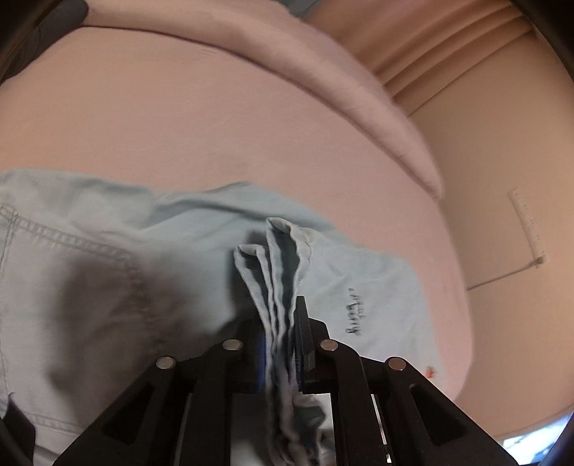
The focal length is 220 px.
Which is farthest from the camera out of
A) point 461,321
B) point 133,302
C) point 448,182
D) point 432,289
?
point 448,182

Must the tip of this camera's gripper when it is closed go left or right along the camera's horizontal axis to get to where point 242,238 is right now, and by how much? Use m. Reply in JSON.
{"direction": "left", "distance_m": 0.029}

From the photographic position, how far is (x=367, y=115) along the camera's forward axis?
44.0cm

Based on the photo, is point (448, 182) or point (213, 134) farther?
point (448, 182)

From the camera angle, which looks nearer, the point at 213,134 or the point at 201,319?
the point at 201,319

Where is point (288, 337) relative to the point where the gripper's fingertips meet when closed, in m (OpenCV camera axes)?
(0.001, 0.012, -0.026)

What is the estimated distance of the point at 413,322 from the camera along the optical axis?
227mm

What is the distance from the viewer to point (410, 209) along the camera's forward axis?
17.38 inches

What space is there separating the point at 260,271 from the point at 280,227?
3.4 cm

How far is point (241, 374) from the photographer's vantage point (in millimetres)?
65

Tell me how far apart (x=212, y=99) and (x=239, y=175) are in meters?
0.120

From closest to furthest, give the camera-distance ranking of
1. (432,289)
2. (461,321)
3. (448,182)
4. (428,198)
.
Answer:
(432,289)
(461,321)
(428,198)
(448,182)

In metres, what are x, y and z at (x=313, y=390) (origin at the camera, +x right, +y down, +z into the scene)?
(0.009, 0.052, 0.066)

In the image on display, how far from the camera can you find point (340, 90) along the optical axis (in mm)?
383

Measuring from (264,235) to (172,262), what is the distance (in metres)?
0.067

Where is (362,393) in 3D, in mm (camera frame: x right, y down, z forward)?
(22, 44, 51)

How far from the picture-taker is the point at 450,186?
0.935m

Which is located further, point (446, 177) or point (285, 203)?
point (446, 177)

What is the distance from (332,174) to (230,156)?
147mm

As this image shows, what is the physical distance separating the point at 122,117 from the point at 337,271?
236 millimetres

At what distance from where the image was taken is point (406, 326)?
0.702ft

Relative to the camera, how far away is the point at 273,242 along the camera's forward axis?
14.3 cm

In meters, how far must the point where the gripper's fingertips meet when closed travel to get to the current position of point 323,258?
0.060

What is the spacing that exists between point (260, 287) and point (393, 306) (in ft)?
0.524

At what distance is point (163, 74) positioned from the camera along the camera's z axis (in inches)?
6.91

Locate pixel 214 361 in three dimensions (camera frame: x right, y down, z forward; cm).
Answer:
(-2.5, 4.0, 6.5)

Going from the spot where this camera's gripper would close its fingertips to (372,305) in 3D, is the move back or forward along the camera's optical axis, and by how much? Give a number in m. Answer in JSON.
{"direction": "forward", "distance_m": 0.060}
